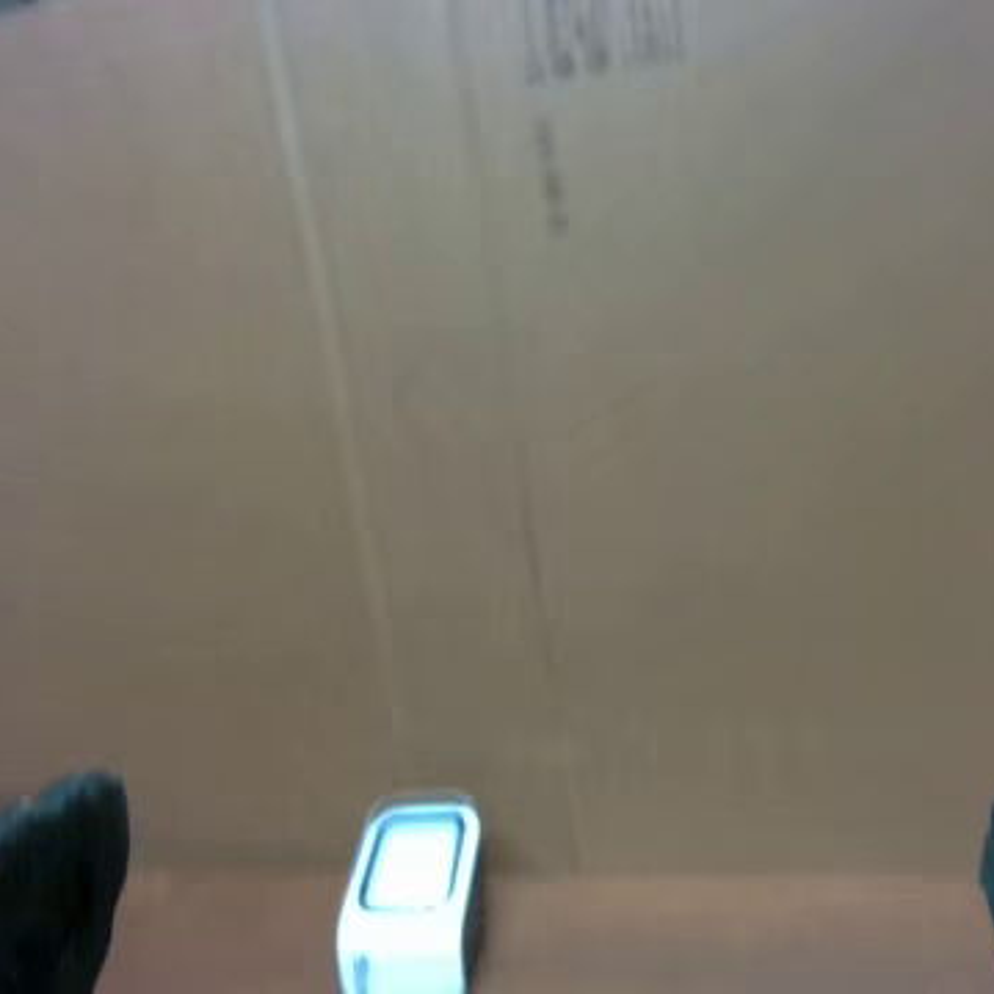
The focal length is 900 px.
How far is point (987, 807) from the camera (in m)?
0.667
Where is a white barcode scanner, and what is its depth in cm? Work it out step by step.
Pixel: (412, 901)
Endpoints: (346, 893), (479, 893)
Size in the image = 479 − 346 = 133 px
Physical size ≈ 9.9 cm
Distance = focal length × physical size / size in the image = 900 × 9.9 / 133 = 67.0 cm
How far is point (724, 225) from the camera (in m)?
0.613
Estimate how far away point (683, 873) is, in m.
0.725
